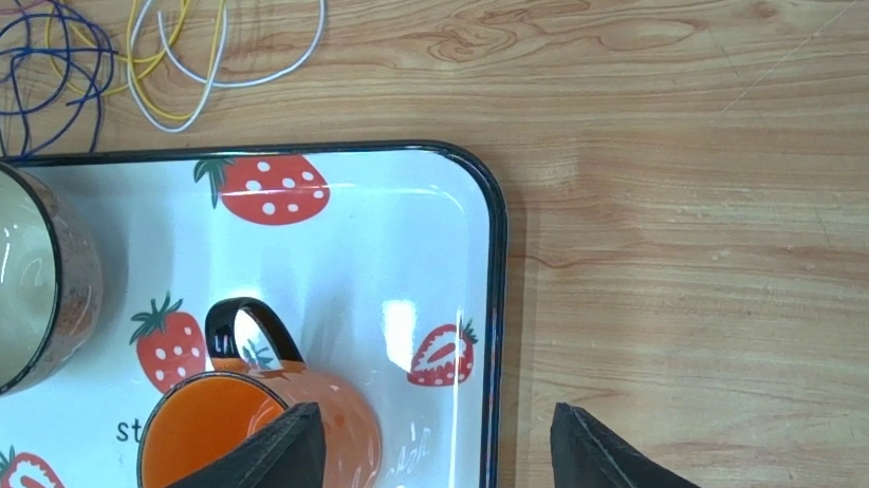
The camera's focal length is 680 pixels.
**Suppose the picture is rotated 270 degrees clockwise. Is the orange mug seen at [222, 404] then in the bottom or top half?**
bottom

**If a tag for the gripper must sit beside it facing away from the orange mug seen at [222, 404], should it go on the gripper's right or left side?**
right

